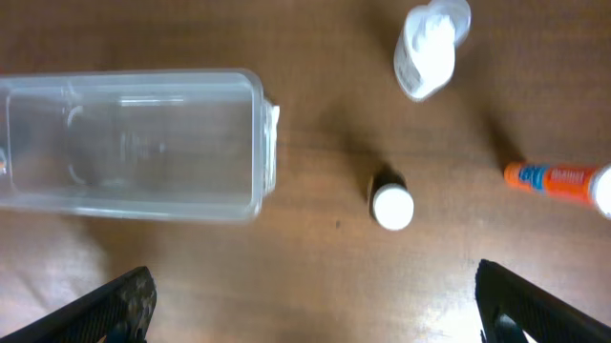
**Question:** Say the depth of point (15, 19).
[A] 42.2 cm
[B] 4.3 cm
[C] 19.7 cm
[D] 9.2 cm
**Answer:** [A]

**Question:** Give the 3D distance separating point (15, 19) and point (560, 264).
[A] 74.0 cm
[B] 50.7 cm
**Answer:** [A]

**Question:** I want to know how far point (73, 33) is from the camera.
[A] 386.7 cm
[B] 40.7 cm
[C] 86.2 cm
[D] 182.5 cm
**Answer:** [B]

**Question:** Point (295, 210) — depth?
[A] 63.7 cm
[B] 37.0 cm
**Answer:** [B]

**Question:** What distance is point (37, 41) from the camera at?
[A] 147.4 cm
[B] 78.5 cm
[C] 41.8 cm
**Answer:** [C]

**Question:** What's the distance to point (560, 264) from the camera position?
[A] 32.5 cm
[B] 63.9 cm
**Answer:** [A]

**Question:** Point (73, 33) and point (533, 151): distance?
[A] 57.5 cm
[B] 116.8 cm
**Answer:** [A]

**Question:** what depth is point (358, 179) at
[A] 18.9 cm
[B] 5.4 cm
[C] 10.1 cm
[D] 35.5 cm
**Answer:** [D]

